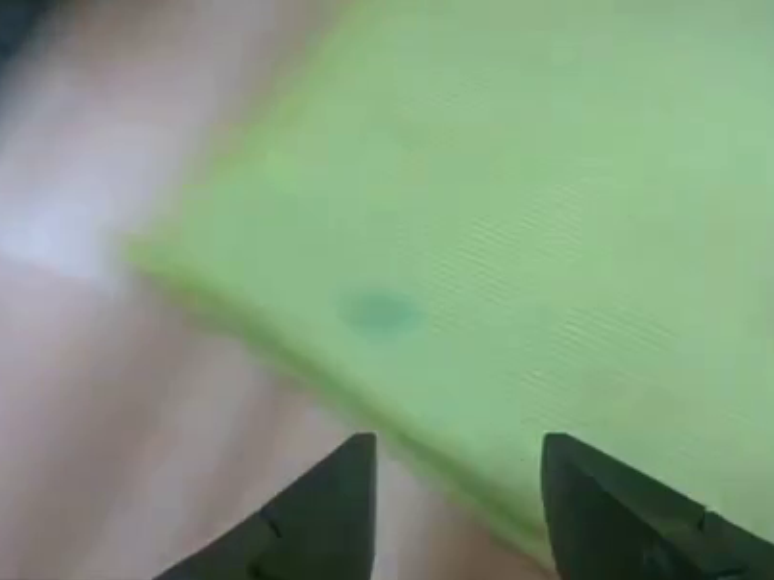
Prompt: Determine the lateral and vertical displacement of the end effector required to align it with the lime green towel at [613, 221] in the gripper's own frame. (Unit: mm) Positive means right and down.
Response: [37, -33]

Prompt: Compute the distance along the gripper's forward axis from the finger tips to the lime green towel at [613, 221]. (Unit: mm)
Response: 44

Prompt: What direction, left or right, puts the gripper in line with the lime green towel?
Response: right

